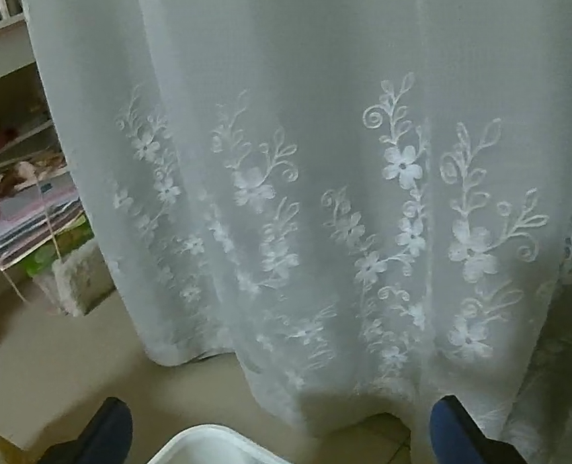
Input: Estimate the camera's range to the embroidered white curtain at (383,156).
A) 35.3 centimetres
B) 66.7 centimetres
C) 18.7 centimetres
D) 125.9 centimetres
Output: A
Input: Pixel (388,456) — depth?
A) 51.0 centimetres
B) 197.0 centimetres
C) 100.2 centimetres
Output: A
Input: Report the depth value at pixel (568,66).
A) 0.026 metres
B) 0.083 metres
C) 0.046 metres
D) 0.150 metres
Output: D
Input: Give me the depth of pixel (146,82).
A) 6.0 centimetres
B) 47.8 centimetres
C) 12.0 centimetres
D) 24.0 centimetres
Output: B
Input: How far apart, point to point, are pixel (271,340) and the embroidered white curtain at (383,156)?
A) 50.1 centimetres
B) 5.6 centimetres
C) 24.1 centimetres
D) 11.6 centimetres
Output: C
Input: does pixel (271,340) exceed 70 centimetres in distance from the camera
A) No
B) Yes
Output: A
